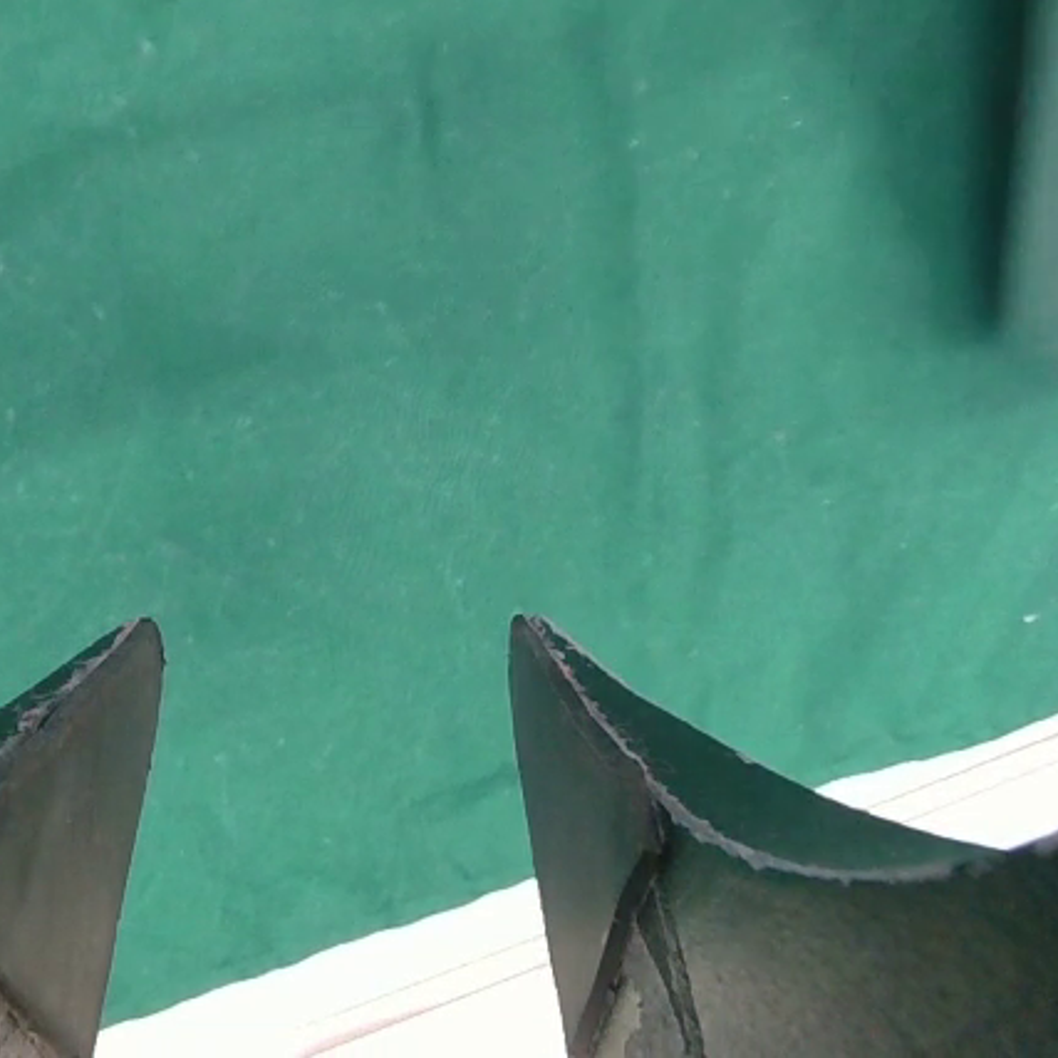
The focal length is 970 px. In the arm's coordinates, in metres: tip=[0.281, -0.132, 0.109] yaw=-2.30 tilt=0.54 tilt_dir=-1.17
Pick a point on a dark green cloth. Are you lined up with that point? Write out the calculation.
Dark green cloth: pixel (328, 271)
Going straight down, the gripper lands at: (256, 438)
Error right in the image ≈ 0.019 m
Error up in the image ≈ 0.039 m
Image right, in the arm's axes = (cos(yaw), sin(yaw)) = (cos(-2.30), sin(-2.30)) = (-0.666, -0.746)
Image up, in the arm's axes = (-sin(yaw), cos(yaw)) = (0.746, -0.666)
Move = error right * image right + error up * image up = 0.019 * (-0.666, -0.746) + 0.039 * (0.746, -0.666) = (0.016, -0.040) m
New position = tip + move = (0.281, -0.132) + (0.016, -0.040) = (0.297, -0.172) m
Length of the move = sqrt(0.016^2 + (-0.040)^2) = 0.043 m
Lined up (within 0.02 m)? 0.043 >= 0.02, so no
